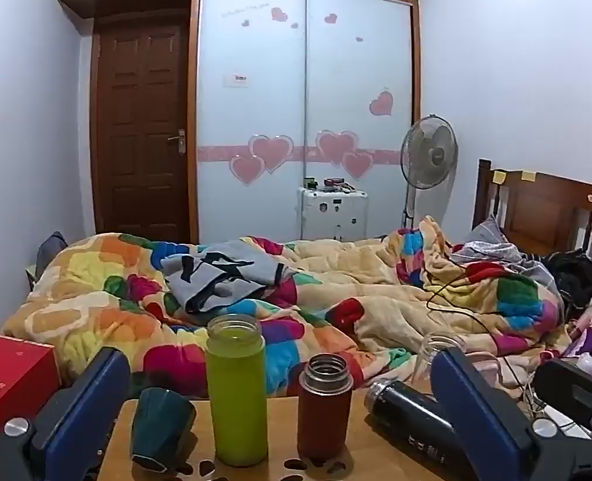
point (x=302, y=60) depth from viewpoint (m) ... 2.203
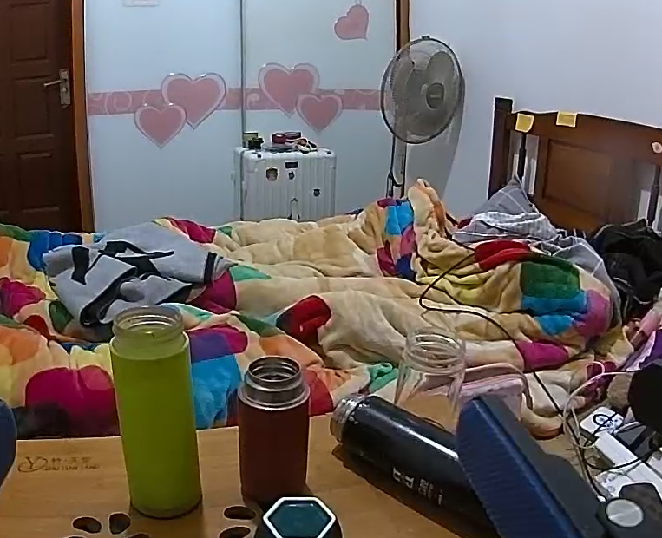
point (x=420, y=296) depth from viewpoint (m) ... 1.116
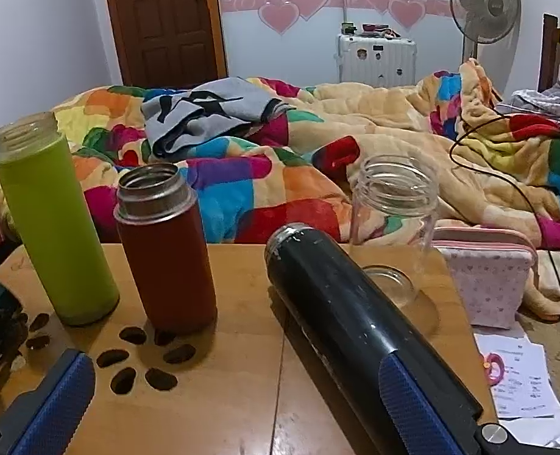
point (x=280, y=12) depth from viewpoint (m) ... 1.945
